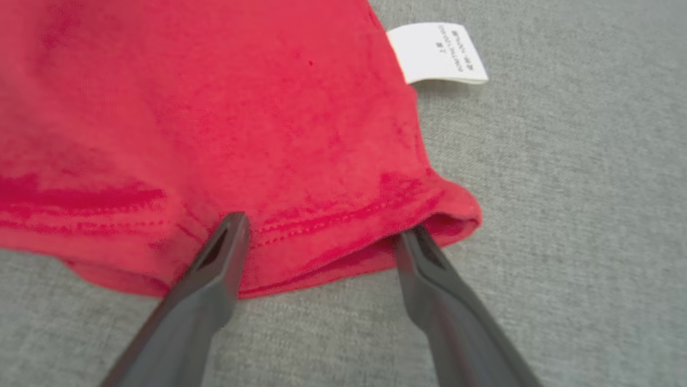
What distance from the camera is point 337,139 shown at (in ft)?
0.372

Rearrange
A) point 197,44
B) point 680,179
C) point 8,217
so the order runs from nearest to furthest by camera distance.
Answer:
1. point 8,217
2. point 197,44
3. point 680,179

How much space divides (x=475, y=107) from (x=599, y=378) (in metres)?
0.092

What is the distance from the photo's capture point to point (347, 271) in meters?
0.100

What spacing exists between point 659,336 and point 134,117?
172 millimetres

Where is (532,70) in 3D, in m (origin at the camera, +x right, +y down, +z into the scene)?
(0.077, -0.050, 0.153)

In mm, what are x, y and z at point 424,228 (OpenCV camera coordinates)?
(21, 9, 98)

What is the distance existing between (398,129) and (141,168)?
77 mm

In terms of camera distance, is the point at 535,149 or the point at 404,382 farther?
the point at 535,149

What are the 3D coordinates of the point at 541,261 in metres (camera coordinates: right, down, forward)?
(0.060, 0.021, 0.115)

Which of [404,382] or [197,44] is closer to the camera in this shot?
[404,382]

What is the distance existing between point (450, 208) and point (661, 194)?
93 millimetres

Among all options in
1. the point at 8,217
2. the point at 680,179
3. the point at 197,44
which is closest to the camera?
the point at 8,217

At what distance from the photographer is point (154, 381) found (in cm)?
5.7

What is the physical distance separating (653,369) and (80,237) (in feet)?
0.536

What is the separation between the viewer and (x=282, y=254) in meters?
0.097

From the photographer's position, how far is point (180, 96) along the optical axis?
4.43 inches

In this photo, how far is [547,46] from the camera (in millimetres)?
164

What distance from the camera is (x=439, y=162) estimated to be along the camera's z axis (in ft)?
0.400

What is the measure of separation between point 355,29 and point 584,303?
0.117m

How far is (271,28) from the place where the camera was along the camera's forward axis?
13.0cm

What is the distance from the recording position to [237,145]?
10.9cm

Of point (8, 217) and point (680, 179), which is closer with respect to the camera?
point (8, 217)
